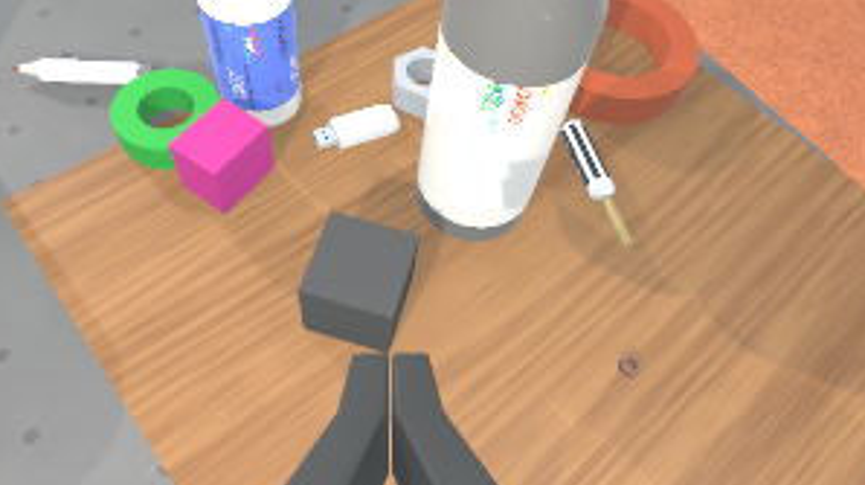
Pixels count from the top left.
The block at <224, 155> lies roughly 22.3 cm from the fingertips.
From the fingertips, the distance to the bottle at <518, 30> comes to 15.1 cm.
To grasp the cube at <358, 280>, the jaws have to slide left.
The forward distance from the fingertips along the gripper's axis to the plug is 26.2 cm.
